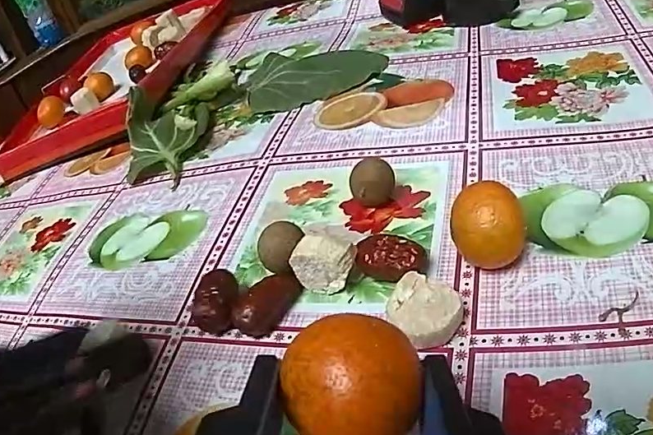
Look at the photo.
Measuring x from the photo's centre, increasing to the left, is the orange at 487,226's horizontal error negative or positive?

negative

Swiping on a touchscreen showing this image from the orange at 487,226 straight over to the date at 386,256, would the swipe go right or left?

left

Is the tray at 30,148's pixel x-coordinate less than half the image width?

yes

